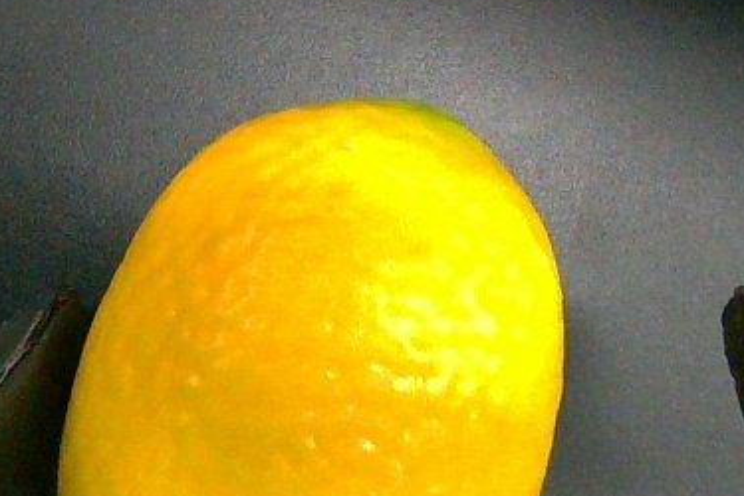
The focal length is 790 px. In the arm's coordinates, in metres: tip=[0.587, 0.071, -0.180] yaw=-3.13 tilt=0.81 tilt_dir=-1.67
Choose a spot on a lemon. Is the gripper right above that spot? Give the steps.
Lemon: pixel (314, 368)
Going straight down, the gripper lands at: (393, 315)
Gap right in the image: about -0.013 m
Gap up in the image: about -0.007 m
Image right, in the arm's axes = (cos(yaw), sin(yaw)) = (cos(-3.13), sin(-3.13)) = (-1.000, -0.012)
Image up, in the arm's axes = (-sin(yaw), cos(yaw)) = (0.012, -1.000)
Move = gap right * image right + gap up * image up = -0.013 * (-1.000, -0.012) + (-0.007) * (0.012, -1.000) = (0.013, 0.007) m
New position = tip + move = (0.587, 0.071) + (0.013, 0.007) = (0.600, 0.078) m
Distance to move = sqrt(0.013^2 + 0.007^2) = 0.015 m
Lined up (within 0.02 m)? 0.015 < 0.02, so yes
